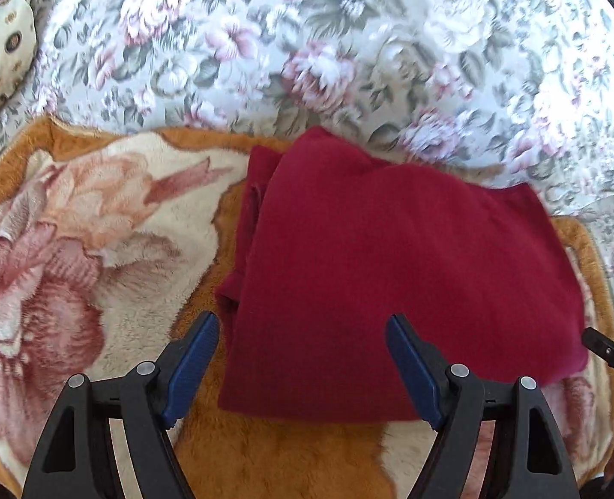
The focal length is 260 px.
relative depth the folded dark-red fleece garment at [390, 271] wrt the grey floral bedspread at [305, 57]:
-2.8 inches
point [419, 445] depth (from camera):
5.0 inches
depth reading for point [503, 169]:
11.6 inches
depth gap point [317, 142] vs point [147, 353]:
3.1 inches
